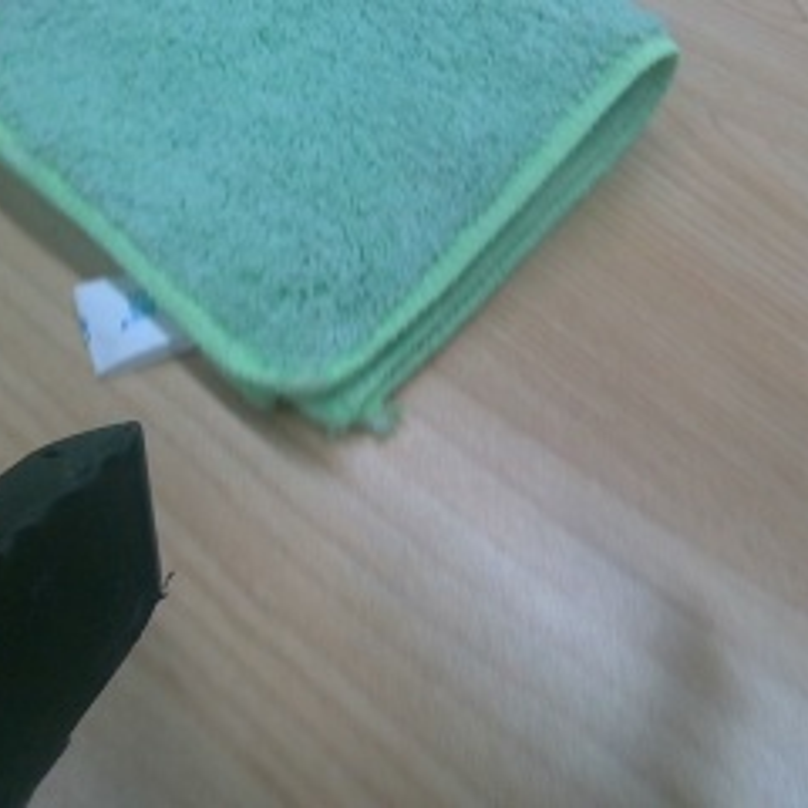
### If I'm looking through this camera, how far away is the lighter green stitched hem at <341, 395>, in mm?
141 mm

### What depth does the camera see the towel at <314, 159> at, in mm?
154 mm

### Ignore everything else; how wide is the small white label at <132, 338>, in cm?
1.6 cm

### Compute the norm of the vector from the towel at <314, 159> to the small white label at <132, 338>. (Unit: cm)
5.2 cm

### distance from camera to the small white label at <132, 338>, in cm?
14.6 cm

